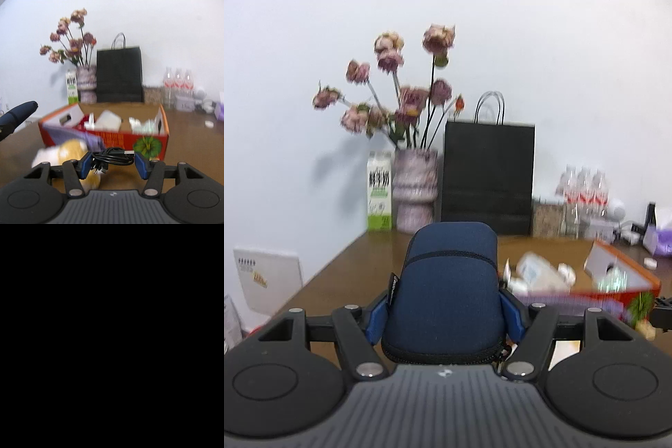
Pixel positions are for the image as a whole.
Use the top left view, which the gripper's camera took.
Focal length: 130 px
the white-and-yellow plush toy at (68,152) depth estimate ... 0.196m.
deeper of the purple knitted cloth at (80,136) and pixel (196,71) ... Pixel (196,71).
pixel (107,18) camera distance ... 0.682m.
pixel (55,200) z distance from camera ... 0.044m.
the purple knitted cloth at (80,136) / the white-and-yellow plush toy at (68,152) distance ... 0.041m.
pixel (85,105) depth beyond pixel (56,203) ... 0.470m.
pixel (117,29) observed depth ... 0.693m.
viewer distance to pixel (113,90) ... 0.710m.
